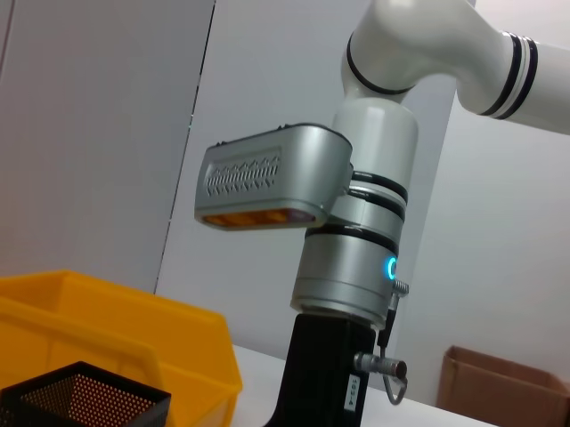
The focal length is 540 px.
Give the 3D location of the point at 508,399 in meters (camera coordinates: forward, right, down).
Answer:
(2.350, 0.986, 0.790)

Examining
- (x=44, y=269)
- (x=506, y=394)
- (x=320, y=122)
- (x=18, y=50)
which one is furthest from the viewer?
(x=506, y=394)

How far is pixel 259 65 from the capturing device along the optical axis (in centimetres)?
87.7

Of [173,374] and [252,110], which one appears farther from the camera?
[252,110]

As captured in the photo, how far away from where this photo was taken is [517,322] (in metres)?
2.648

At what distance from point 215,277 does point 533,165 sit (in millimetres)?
2179

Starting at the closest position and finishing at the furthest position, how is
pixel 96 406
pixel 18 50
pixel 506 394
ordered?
pixel 96 406 → pixel 18 50 → pixel 506 394

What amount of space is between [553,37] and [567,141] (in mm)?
491

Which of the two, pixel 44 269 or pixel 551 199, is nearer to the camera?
pixel 44 269

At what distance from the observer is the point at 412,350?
8.915 feet

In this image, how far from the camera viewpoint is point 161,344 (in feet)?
1.777

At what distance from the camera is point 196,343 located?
53.3 cm

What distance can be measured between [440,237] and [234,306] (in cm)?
200.0

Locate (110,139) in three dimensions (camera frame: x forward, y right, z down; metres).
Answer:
(0.689, -0.212, -0.097)

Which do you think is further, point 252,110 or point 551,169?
point 551,169

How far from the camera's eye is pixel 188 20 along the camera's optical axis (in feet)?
2.685

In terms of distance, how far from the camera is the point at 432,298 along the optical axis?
2.704 m

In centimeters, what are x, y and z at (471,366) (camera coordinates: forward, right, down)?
(238.4, 83.8, 65.9)

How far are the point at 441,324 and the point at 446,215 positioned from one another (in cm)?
53.8

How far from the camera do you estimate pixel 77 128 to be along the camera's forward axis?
620 millimetres

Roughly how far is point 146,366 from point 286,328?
0.492 m

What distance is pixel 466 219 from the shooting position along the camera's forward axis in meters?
2.664

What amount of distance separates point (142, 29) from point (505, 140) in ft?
7.518
